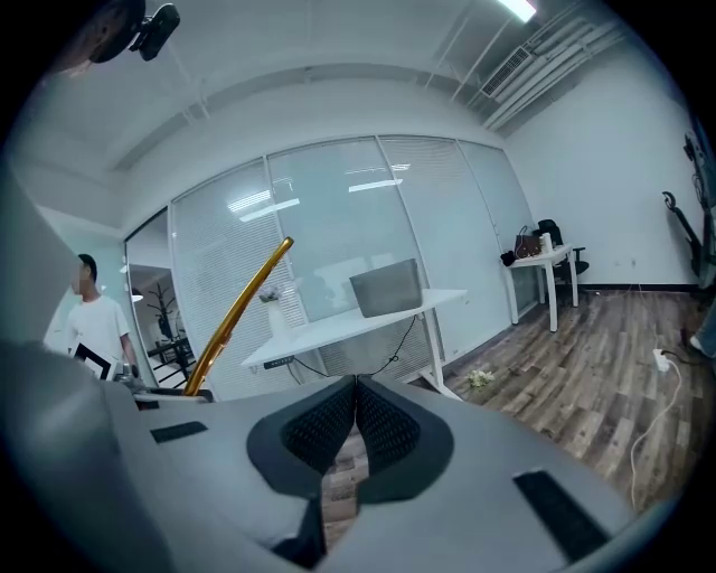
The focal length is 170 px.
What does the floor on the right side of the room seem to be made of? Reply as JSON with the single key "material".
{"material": "wood"}
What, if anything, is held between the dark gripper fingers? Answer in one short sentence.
The gripper fingers are holding nothing.
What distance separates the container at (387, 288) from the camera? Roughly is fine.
0.8 meters
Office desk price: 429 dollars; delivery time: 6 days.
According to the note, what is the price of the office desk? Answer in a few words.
429 dollars
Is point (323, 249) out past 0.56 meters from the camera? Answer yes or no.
yes
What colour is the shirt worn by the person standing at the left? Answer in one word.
White
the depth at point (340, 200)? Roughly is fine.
1.3 meters
